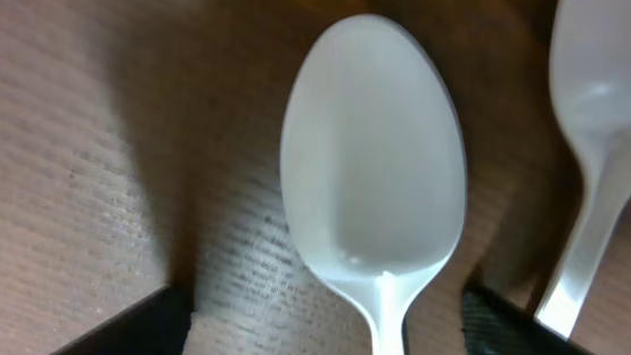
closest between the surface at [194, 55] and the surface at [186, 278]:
the surface at [194, 55]
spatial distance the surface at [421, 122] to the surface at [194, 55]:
4 cm
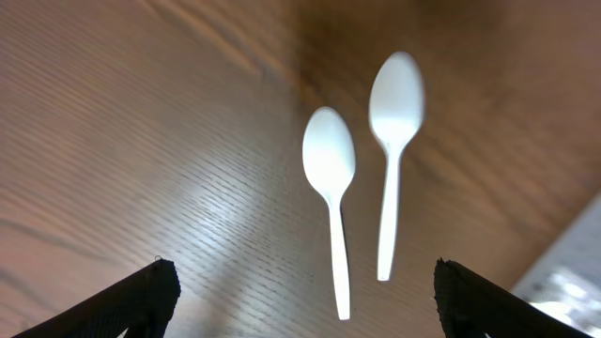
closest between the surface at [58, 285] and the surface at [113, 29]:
the surface at [113, 29]
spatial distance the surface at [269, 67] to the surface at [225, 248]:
14 cm
